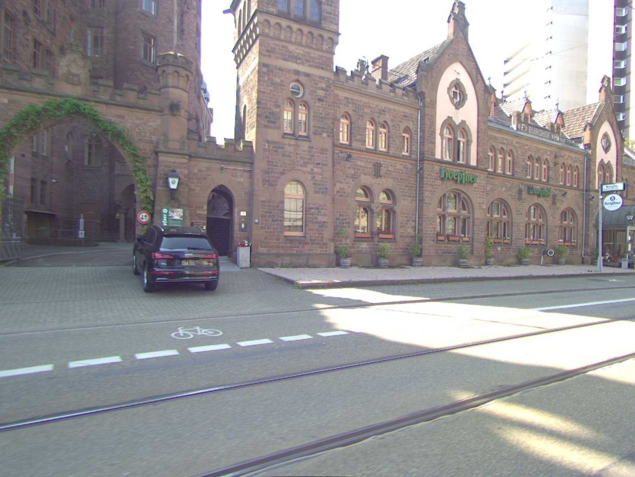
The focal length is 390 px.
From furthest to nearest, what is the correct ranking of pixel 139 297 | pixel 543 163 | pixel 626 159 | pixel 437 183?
pixel 626 159
pixel 543 163
pixel 437 183
pixel 139 297

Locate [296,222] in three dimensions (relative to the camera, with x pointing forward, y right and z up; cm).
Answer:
(1657, -91, 64)

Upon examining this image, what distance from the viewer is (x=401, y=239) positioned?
64.9ft

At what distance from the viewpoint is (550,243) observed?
1070 inches

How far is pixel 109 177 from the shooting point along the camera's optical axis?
26.8m

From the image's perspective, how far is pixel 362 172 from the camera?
18409 millimetres

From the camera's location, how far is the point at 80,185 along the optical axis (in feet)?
88.8

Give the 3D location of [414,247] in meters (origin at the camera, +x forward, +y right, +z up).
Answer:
(19.47, 4.80, -0.41)

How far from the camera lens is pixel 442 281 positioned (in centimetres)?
1490

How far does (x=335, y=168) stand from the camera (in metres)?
17.5

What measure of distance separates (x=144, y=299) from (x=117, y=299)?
56 centimetres

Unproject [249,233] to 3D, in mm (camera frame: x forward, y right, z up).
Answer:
(15370, -2670, 203)

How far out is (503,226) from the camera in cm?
2482

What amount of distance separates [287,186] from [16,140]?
10.8 metres

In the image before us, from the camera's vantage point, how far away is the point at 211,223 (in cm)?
1975

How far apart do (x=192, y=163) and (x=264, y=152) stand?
2.85 m

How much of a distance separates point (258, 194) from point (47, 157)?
17097 mm

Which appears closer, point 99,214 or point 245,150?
point 245,150

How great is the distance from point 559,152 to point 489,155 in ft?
25.2

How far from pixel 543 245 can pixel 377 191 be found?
15.0 m

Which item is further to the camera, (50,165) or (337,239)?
(50,165)

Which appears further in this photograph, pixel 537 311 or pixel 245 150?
pixel 245 150

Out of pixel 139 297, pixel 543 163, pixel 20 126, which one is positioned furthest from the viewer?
pixel 543 163
